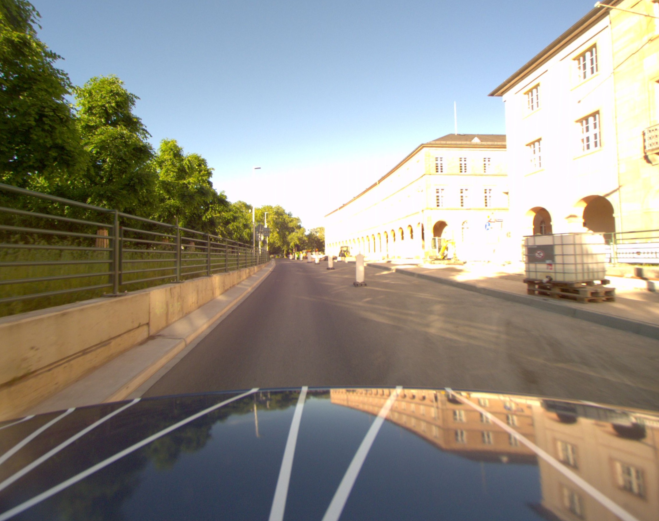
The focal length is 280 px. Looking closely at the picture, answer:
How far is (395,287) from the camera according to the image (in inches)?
425

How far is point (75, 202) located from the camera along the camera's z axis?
507 inches

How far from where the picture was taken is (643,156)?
1382cm

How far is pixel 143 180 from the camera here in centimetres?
1281

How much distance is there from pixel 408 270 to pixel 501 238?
25864 millimetres

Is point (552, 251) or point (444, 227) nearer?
point (552, 251)

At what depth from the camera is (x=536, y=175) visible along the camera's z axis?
768 inches

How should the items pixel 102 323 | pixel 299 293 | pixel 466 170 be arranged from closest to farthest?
pixel 102 323, pixel 299 293, pixel 466 170

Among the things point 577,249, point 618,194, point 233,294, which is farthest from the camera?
point 618,194

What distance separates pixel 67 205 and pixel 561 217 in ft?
90.1

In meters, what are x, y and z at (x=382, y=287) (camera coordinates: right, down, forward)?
(1.93, 1.01, 10.78)

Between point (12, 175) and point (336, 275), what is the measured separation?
1319 cm

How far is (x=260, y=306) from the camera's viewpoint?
310 inches

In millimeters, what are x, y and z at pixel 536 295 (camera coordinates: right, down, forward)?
(4865, 820, 7164)

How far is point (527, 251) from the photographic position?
278 inches

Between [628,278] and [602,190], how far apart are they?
326 inches

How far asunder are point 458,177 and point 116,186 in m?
34.1

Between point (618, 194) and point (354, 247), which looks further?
point (354, 247)

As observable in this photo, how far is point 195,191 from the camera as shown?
762 inches

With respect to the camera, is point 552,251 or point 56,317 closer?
point 56,317

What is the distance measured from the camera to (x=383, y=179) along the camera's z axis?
4754 cm

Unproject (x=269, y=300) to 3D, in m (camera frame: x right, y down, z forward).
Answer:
(-1.94, 1.26, 8.84)

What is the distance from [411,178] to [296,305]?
34074 mm
